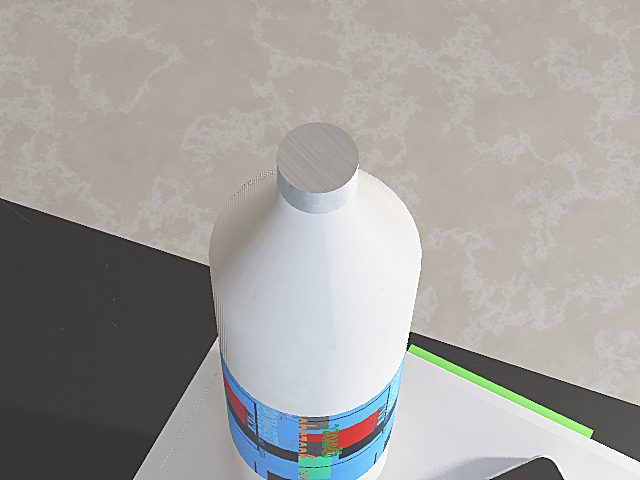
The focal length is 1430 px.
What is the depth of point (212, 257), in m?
0.588
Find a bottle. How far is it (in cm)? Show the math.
Pixel: (313, 311)
Edges: (214, 301), (414, 301)
Size in the image = 414 - 214 = 200 px
Real size: about 8.2 cm
Depth = focal length * real size / size in the image = 1430 * 8.2 / 200 = 58.6 cm
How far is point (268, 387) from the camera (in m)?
0.622
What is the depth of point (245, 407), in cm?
66.9
